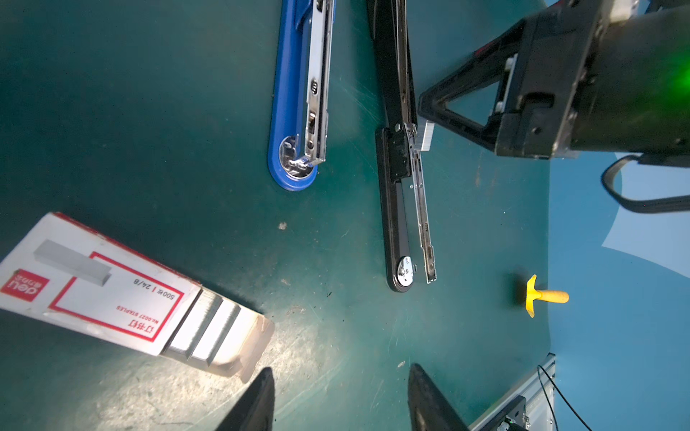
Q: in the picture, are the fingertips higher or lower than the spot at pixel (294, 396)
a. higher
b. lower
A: a. higher
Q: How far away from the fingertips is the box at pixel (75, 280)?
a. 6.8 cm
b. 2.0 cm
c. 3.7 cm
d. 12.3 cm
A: d. 12.3 cm
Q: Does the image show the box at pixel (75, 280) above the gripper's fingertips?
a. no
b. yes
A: b. yes
